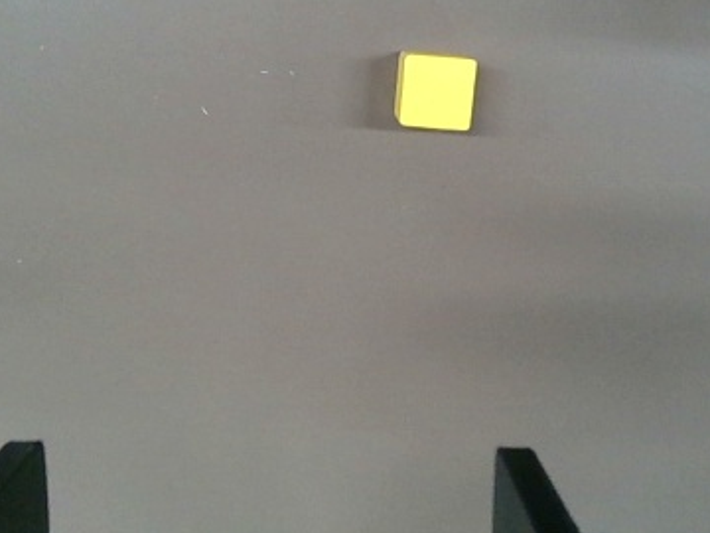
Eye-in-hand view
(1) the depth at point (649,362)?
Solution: Roughly 65.1 centimeters.
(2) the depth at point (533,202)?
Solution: Roughly 60.2 centimeters.
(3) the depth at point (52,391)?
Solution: Roughly 64.3 centimeters.
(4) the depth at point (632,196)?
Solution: Roughly 60.3 centimeters.
